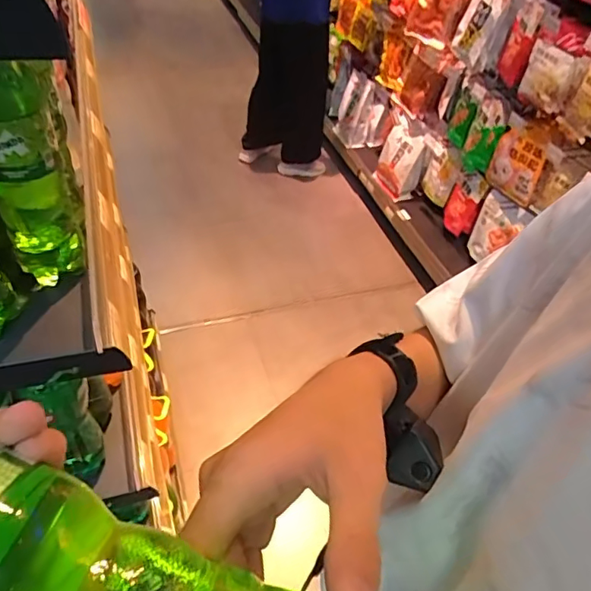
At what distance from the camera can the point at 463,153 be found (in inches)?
79.15

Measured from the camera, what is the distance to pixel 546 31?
1.56 metres

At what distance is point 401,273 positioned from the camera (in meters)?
2.63

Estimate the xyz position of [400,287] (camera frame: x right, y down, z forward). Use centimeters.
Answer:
(45.0, -3.4, 223.5)

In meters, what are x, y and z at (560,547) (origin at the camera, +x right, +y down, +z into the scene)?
(0.105, 0.099, 0.206)

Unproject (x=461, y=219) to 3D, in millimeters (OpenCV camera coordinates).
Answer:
(670, -308, 2110)

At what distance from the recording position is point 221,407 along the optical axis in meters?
1.89

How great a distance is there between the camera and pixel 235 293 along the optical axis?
7.772 ft

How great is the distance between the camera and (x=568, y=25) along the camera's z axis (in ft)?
4.79

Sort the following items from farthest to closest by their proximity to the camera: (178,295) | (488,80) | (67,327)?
(178,295)
(488,80)
(67,327)

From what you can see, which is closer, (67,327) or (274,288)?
(67,327)

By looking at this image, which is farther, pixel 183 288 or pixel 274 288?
pixel 274 288

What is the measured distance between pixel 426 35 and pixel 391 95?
35.8cm

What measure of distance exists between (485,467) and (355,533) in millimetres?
109

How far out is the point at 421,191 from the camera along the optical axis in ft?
7.58

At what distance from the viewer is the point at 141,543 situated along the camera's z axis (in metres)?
0.17

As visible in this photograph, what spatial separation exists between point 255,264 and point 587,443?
7.459 feet

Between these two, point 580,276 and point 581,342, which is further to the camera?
point 580,276

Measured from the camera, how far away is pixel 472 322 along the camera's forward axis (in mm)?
381

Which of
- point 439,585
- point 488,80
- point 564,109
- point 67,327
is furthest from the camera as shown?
point 488,80

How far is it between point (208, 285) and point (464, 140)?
1.20m

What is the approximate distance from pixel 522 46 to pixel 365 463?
1.82 metres

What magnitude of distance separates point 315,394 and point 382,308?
1981mm
